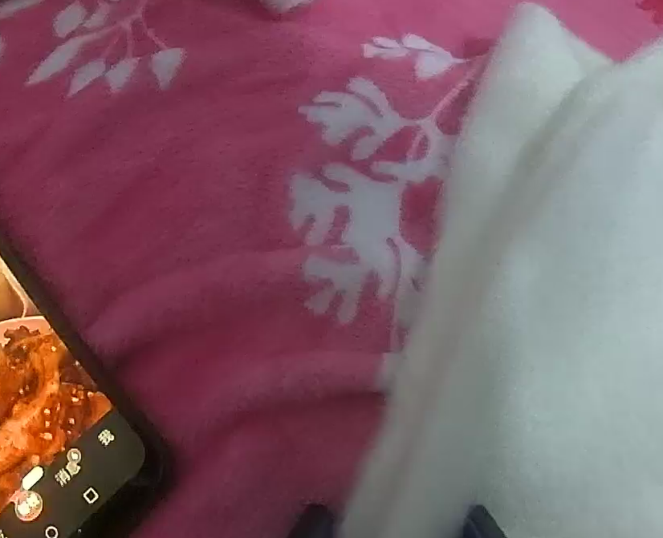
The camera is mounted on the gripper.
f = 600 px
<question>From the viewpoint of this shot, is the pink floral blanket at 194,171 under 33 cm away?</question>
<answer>Yes.</answer>
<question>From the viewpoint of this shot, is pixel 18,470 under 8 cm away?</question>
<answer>No.</answer>
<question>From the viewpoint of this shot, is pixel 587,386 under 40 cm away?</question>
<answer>Yes.</answer>
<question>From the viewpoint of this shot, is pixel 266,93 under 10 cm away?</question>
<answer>No.</answer>
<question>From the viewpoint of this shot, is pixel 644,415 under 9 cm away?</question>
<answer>No.</answer>
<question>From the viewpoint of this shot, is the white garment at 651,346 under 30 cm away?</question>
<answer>Yes.</answer>
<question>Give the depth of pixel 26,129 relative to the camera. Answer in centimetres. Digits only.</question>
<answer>17.7</answer>
